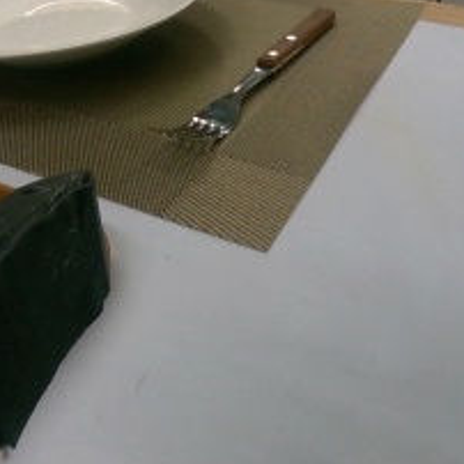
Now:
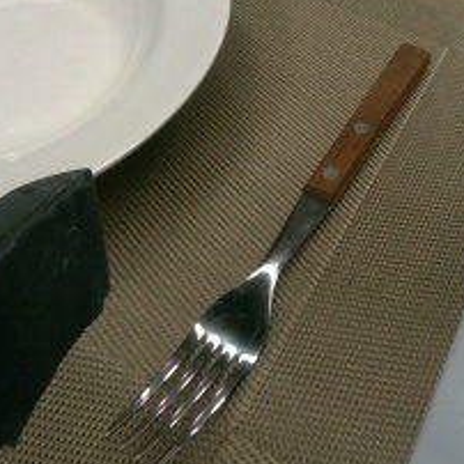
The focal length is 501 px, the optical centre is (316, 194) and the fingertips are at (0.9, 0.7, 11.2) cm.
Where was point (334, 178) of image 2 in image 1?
[275, 56]
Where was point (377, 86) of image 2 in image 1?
[302, 23]
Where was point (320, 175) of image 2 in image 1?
[267, 54]
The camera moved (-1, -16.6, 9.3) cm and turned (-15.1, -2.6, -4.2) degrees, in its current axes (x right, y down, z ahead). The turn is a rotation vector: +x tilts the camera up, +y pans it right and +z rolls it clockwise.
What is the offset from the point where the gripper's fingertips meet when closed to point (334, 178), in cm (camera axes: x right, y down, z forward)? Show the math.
In image 1: (275, 56)
Lens distortion: small
Without the rotation = (275, 56) rotated by (15.1, 2.6, 4.2) degrees = (311, -103)
Disparity in y = -103 - 178 = -281 px
Pixels from centre = -103 - 194 = -297 px
Depth = (focal length * move down - pixels from centre * move ahead) / disparity = (501 * (-16.6) - (-297) * 9.3) / (-281) = (-8316.6 - (-2762.1)) / (-281) = -5554.5 / (-281) = 19.8 cm
Right of the camera = (x - centre x) * depth / focal length = (334 - 316) * 19.8 / 501 = 0.7 cm
Down from the camera = (y - centre y) * depth / focal length = (178 - 194) * 19.8 / 501 = -0.6 cm
Offset = (right, down, depth) - fingertips = (0.7, -0.6, 19.8) - (0.9, 0.7, 11.2) = (-0.2, -1.3, 8.6) cm
Between the fingers? no
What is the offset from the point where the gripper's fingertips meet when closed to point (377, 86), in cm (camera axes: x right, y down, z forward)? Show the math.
In image 1: (302, 23)
Lens distortion: small
Without the rotation = (302, 23) rotated by (15.1, 2.6, 4.2) degrees = (344, -143)
Disparity in y = -143 - 86 = -229 px
Pixels from centre = -143 - 194 = -337 px
Depth = (focal length * move down - pixels from centre * move ahead) / disparity = (501 * (-16.6) - (-337) * 9.3) / (-229) = (-8316.6 - (-3134.1)) / (-229) = -5182.5 / (-229) = 22.6 cm
Right of the camera = (x - centre x) * depth / focal length = (377 - 316) * 22.6 / 501 = 2.8 cm
Down from the camera = (y - centre y) * depth / focal length = (86 - 194) * 22.6 / 501 = -4.9 cm
Offset = (right, down, depth) - fingertips = (2.8, -4.9, 22.6) - (0.9, 0.7, 11.2) = (1.9, -5.6, 11.4) cm
Between the fingers? no
